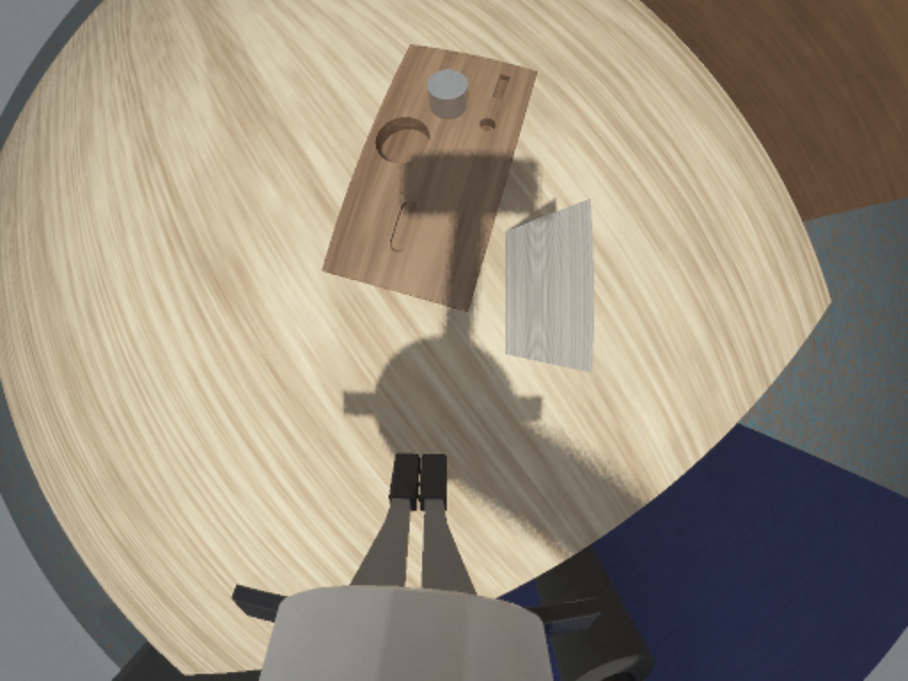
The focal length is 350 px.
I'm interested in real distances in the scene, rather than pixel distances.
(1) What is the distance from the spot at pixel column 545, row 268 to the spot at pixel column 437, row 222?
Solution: 6 cm
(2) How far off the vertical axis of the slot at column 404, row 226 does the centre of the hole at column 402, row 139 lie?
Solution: 5 cm
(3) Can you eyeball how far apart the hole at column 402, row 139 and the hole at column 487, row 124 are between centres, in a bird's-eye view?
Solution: 5 cm
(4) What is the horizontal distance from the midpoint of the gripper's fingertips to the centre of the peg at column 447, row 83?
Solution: 18 cm
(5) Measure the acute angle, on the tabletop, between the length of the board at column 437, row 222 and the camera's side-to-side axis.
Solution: 74 degrees
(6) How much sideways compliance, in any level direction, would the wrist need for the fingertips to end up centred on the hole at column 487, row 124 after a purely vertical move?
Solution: 17 cm
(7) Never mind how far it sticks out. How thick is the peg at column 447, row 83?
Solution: 2 cm
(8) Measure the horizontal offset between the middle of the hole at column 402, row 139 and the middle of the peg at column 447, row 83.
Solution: 3 cm
